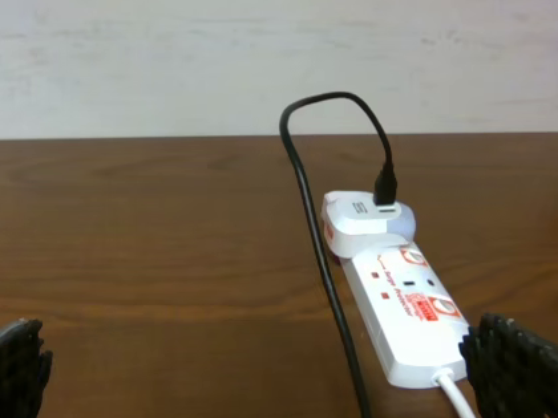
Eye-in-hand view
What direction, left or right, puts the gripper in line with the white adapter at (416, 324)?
Right.
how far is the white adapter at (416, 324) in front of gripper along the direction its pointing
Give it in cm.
15.3 cm.
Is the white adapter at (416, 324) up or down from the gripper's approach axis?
Down.
